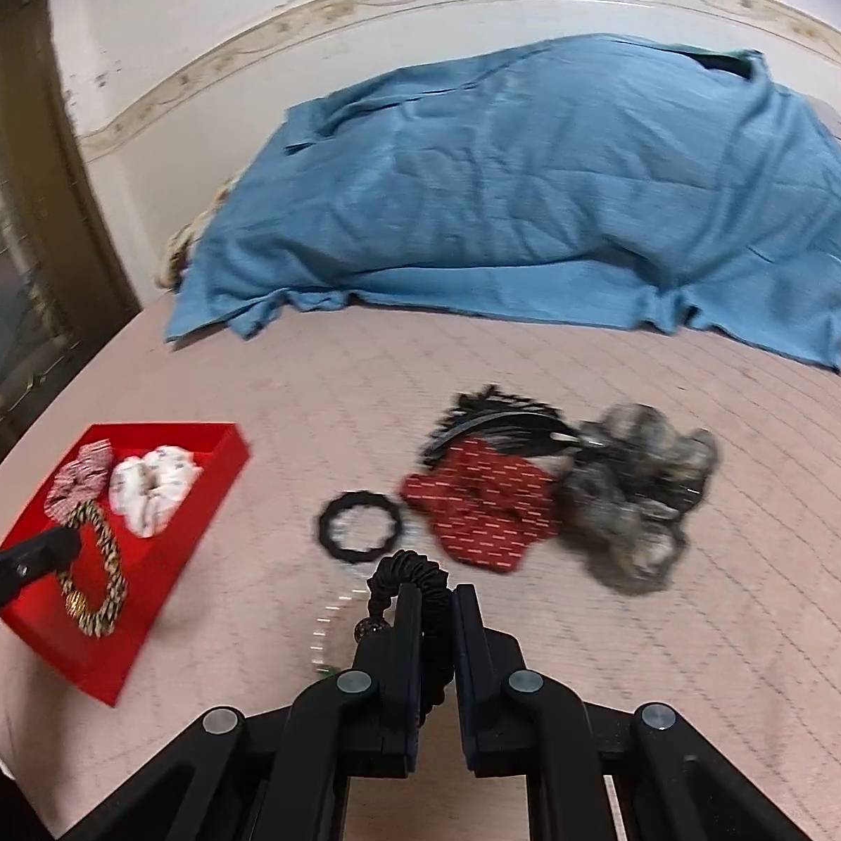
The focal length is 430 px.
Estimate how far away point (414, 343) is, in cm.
43.4
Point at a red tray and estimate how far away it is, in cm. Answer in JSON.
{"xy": [98, 666], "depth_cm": 18.8}
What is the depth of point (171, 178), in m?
0.769
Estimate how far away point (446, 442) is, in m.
0.279
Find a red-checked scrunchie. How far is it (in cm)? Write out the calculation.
Location: (490, 504)
Endpoints: (440, 540), (532, 464)
Size in pixels = sqrt((532 - 440)**2 + (540 - 464)**2) = 119 px
Physical size ~ 7.2 cm
Distance from the camera = focal length * physical size / size in pixels = 430 * 7.2 / 119 = 26.0 cm
